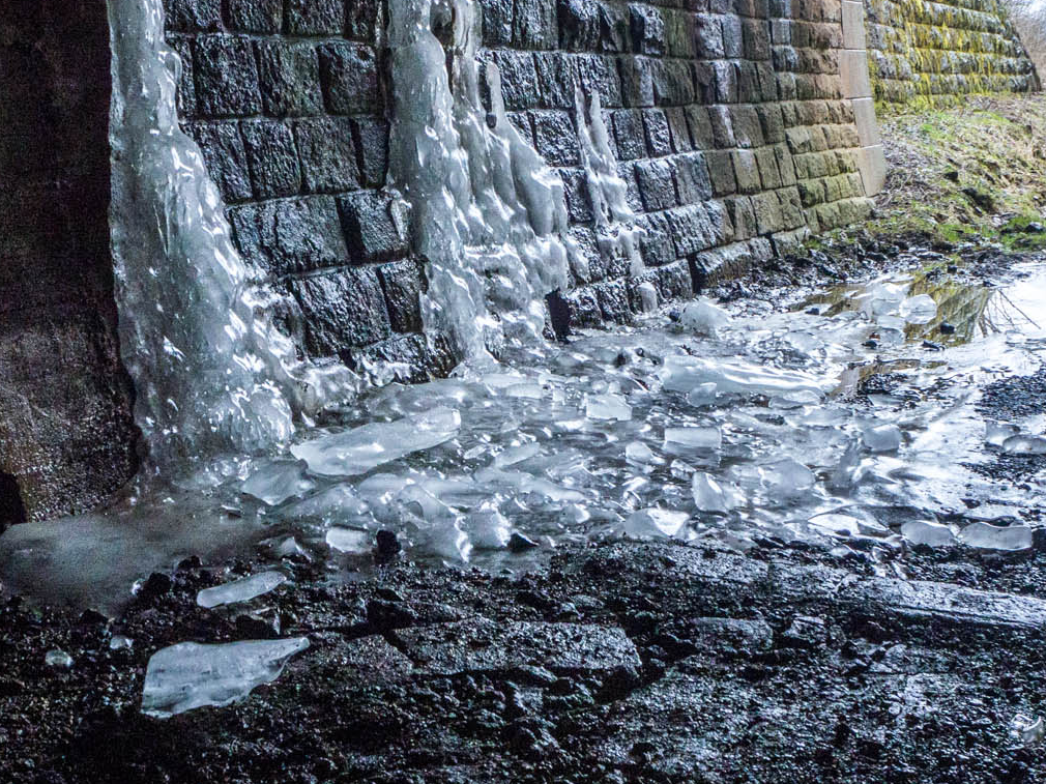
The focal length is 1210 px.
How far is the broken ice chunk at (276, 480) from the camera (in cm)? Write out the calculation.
Opposite edges: (241, 492), (301, 465)
True size ≈ 21.5 cm
Size in pixels = sqrt((301 - 241)^2 + (492 - 465)^2) = 66 px
Distance from the camera = focal length * true size / size in pixels = 1210 * 21.5 / 66 = 394.2 cm
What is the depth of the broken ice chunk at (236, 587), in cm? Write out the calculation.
Opposite edges: (197, 604), (286, 577)
True size ≈ 24.4 cm
Size in pixels = sqrt((286 - 197)^2 + (604 - 577)^2) = 93 px
Distance from the camera = focal length * true size / size in pixels = 1210 * 24.4 / 93 = 317.5 cm
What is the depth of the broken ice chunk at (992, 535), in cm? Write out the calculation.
Opposite edges: (961, 535), (1032, 539)
True size ≈ 20.3 cm
Size in pixels = sqrt((1032 - 961)^2 + (539 - 535)^2) = 71 px
Distance from the camera = focal length * true size / size in pixels = 1210 * 20.3 / 71 = 346.0 cm
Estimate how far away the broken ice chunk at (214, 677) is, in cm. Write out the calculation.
Opposite edges: (144, 678), (308, 646)
True size ≈ 37.0 cm
Size in pixels = sqrt((308 - 144)^2 + (678 - 646)^2) = 167 px
Distance from the camera = focal length * true size / size in pixels = 1210 * 37.0 / 167 = 268.1 cm
